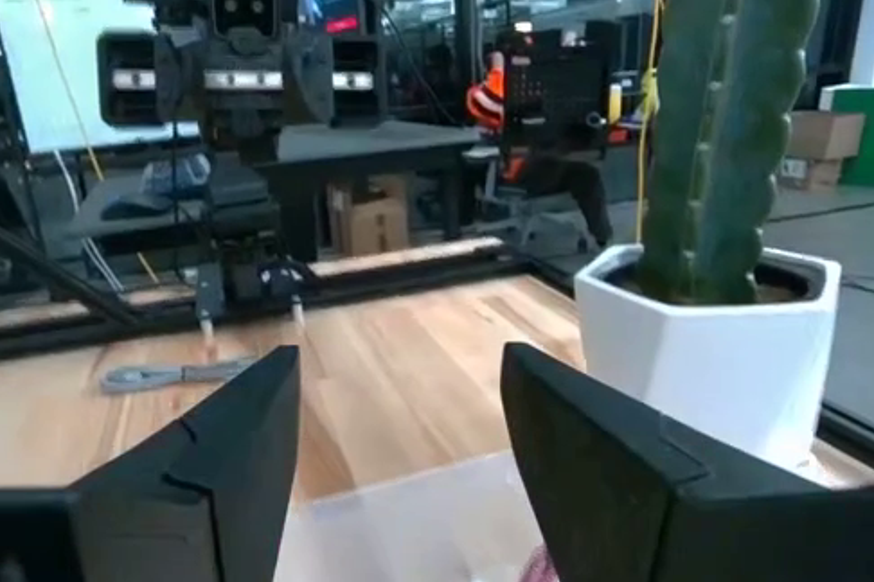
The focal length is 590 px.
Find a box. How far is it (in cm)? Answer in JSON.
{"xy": [828, 132], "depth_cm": 429.3}
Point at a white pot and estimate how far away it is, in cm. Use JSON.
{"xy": [720, 363], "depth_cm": 31.1}
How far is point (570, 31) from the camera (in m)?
2.35
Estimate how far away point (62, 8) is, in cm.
287.6
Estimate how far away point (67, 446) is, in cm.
48.5
